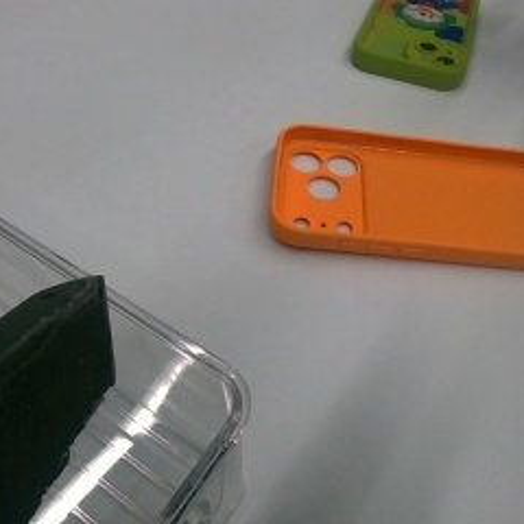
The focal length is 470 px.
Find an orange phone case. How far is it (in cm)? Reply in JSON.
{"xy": [433, 201], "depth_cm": 23.6}
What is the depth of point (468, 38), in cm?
32.5
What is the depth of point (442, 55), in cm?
30.7
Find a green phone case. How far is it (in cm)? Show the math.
Position in the image: (418, 36)
Endpoints: (360, 27), (469, 47)
Size in pixels = sqrt((469 - 360)**2 + (47 - 27)**2) = 111 px
Real size ~ 7.5 cm
Depth = focal length * real size / size in pixels = 470 * 7.5 / 111 = 31.8 cm
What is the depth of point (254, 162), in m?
0.246
